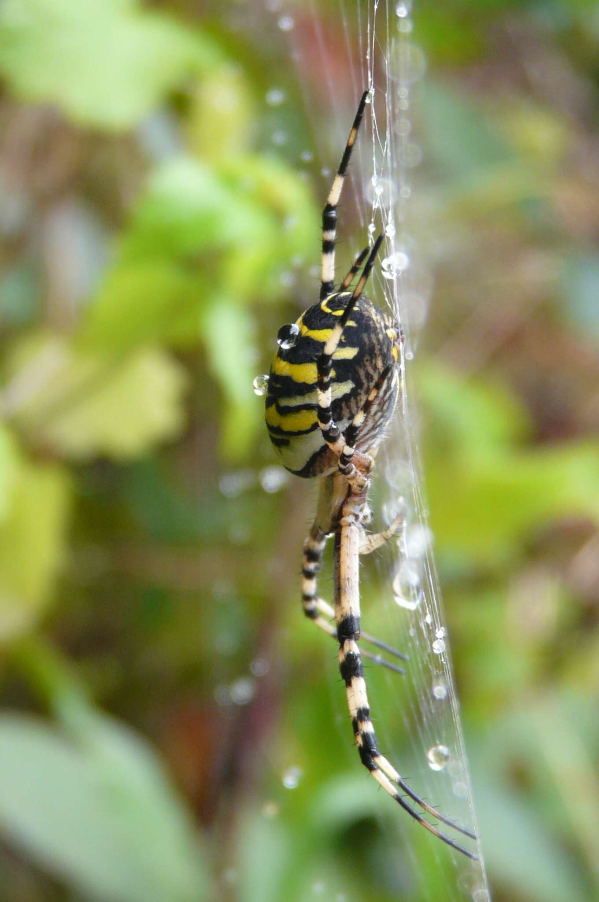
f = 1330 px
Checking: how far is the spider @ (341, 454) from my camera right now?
3.6 inches.

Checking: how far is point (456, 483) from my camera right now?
5.1 inches.

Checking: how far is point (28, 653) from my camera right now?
5.0 inches.

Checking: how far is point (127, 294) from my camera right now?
4.4 inches.

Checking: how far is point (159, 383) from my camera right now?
5.0 inches.

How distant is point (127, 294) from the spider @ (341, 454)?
1.2 inches.

